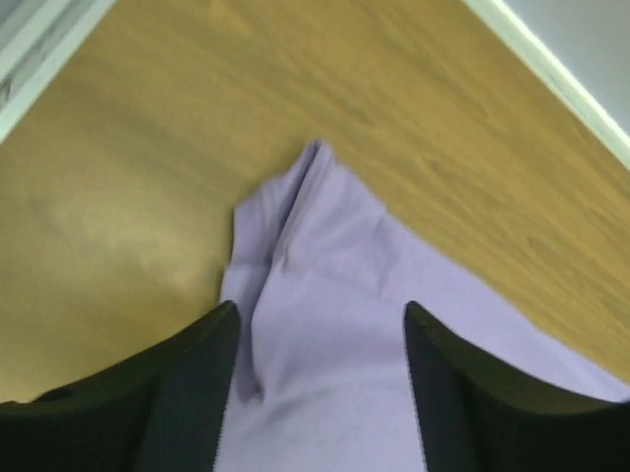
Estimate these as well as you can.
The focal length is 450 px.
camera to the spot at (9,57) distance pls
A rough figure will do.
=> ~268 mm
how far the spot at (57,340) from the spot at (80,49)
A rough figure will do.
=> ~165 mm
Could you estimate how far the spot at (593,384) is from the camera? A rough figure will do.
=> ~402 mm
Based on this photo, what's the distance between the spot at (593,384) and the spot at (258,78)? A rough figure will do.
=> ~401 mm
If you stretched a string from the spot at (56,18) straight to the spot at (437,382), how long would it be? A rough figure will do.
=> ~301 mm
